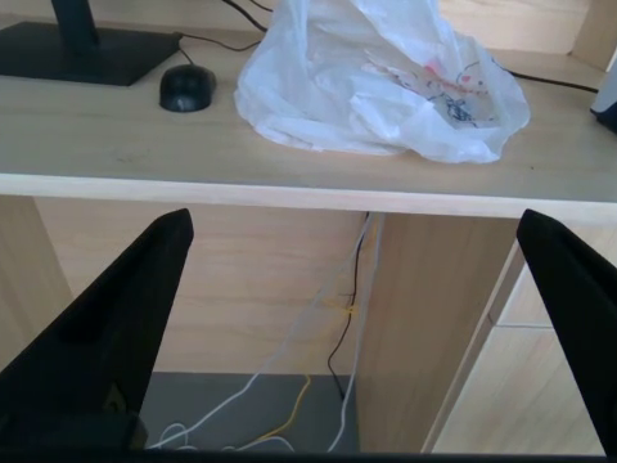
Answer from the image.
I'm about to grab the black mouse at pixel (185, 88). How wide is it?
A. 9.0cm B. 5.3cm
B. 5.3cm
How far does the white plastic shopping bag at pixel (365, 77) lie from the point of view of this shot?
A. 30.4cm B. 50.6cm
A. 30.4cm
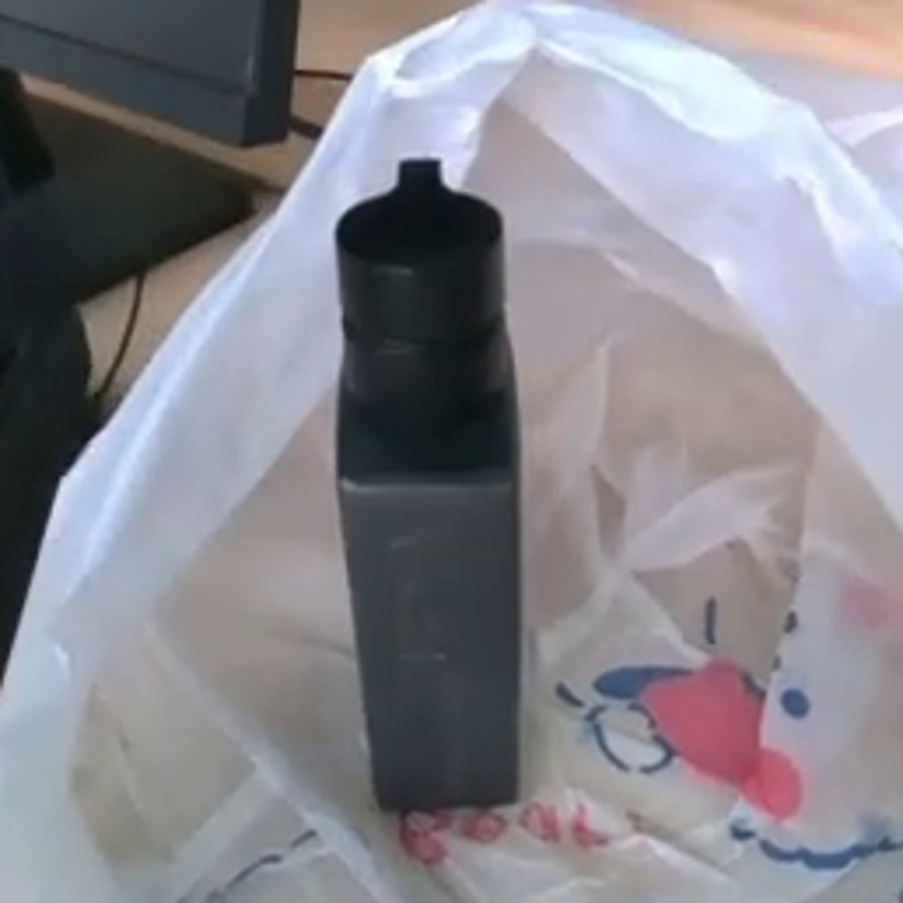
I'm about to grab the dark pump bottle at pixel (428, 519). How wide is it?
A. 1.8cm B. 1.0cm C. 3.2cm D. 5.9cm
C. 3.2cm
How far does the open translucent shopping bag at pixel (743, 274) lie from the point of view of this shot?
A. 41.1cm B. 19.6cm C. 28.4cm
C. 28.4cm
